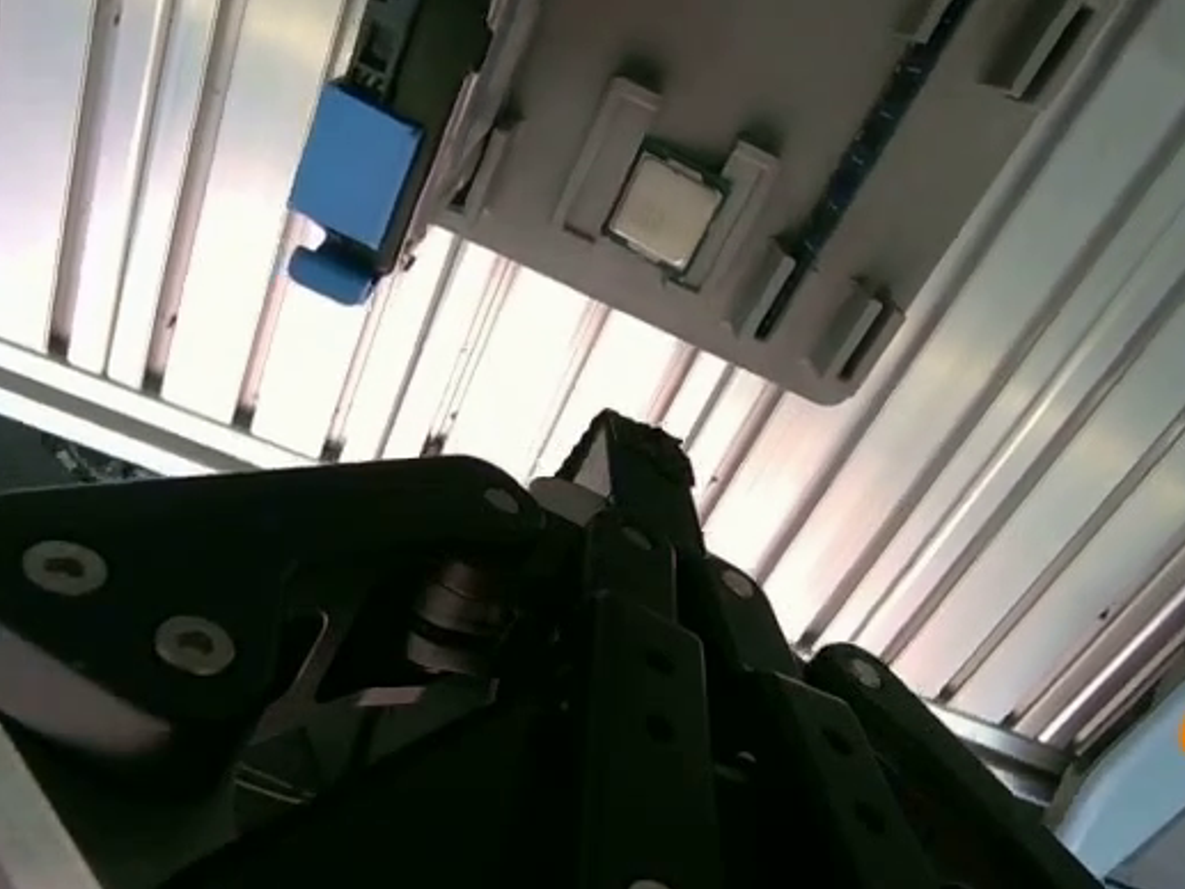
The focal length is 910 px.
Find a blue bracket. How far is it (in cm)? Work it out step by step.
Pixel: (361, 147)
Opposite edges: (316, 290), (374, 106)
Apparent span = sqrt((374 - 316)^2 + (290 - 106)^2) = 193 px
Real span: about 3.9 cm
Depth = focal length * real span / apparent span = 910 * 3.9 / 193 = 18.4 cm
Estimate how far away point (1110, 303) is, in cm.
34.9
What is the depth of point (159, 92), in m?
0.325
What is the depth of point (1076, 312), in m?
0.351
